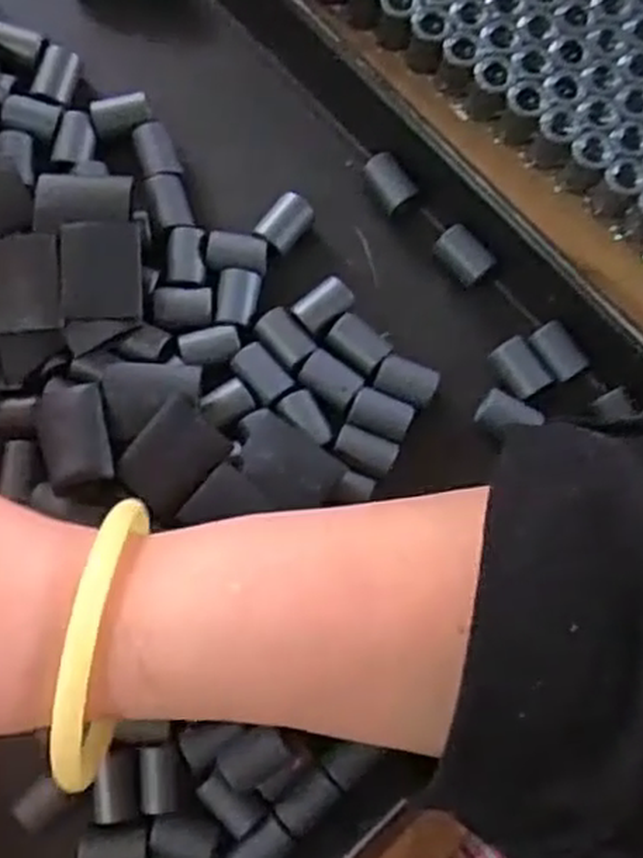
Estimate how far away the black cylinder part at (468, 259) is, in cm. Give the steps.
Edges: (441, 233), (484, 276)
True size ≈ 2.1 cm
Size in the image = sqrt((484 - 441)^2 + (276 - 233)^2) = 61 px
Focal length ≈ 880 px
Distance = focal length * true size / size in the image = 880 * 2.1 / 61 = 30.3 cm
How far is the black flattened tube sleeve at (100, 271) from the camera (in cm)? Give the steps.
Edges: (100, 221), (100, 320)
True size ≈ 3.2 cm
Size in the image = 320 - 221 = 99 px
Distance = focal length * true size / size in the image = 880 * 3.2 / 99 = 28.4 cm
